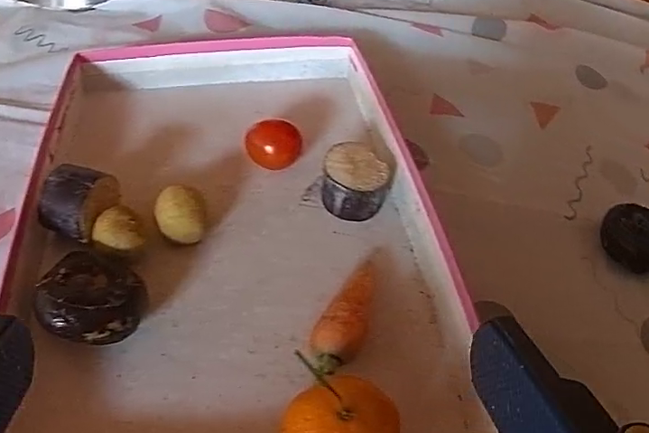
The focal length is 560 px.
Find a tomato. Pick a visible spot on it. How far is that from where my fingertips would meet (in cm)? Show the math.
Where the fingertips would meet: pixel (249, 304), depth ≈ 13.1 cm
Tomato: pixel (272, 145), depth ≈ 29.4 cm
Forward = object depth - fingertip depth = 29.4 - 13.1 = 16.3 cm
Right of the fingertips ≈ 1.1 cm
Down from the fingertips ≈ -4.3 cm
Distance = √(forward² + right² + down²) = √(16.3² + 1.1² + (-4.3)²) = 16.9 cm
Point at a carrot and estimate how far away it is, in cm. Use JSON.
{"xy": [344, 312], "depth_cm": 21.5}
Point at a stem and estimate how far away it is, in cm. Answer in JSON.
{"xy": [344, 409], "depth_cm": 16.8}
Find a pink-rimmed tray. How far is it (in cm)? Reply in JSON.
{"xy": [423, 199], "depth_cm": 25.2}
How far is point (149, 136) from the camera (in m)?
0.329
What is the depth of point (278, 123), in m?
0.300
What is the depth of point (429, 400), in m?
0.203
